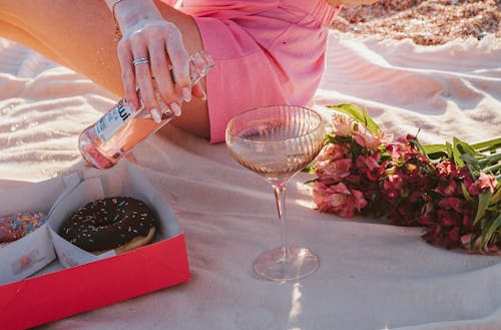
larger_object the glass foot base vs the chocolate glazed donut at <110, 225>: the chocolate glazed donut
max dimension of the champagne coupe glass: 0.17 m
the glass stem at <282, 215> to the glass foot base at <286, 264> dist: 0.06 m
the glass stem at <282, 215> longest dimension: 0.07 m
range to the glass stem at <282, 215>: 1.04 m
